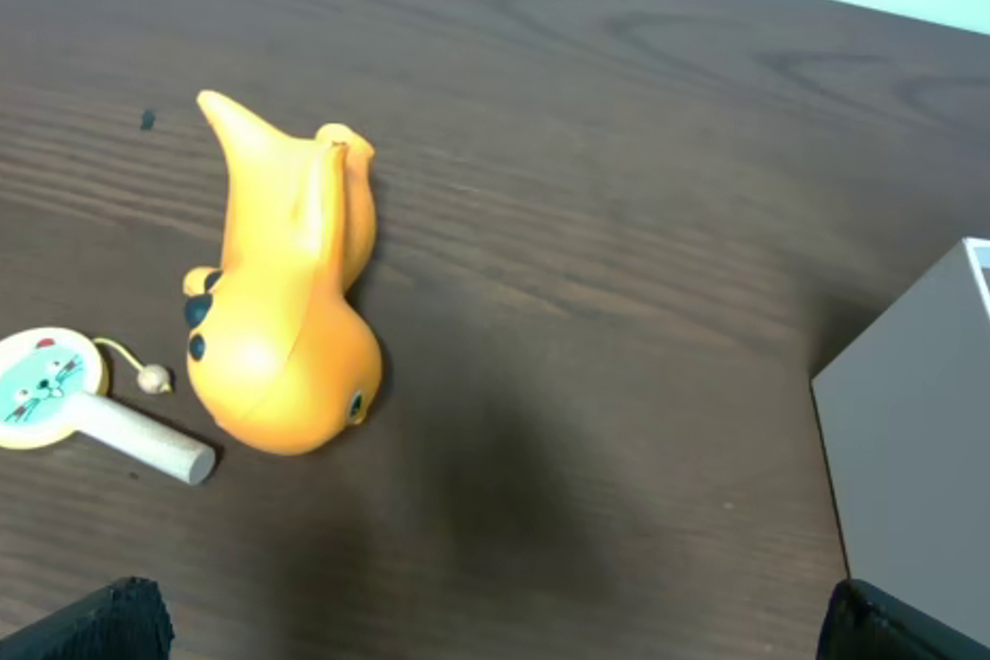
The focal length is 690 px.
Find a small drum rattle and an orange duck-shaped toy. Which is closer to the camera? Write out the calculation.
Small drum rattle: at (37, 382), depth ≈ 26.3 cm
Orange duck-shaped toy: at (282, 363), depth ≈ 22.3 cm
Comparison: 22.3 < 26.3
Closer to the camera: orange duck-shaped toy
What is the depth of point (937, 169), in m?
0.425
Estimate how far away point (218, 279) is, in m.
0.239
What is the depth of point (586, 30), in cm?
44.6
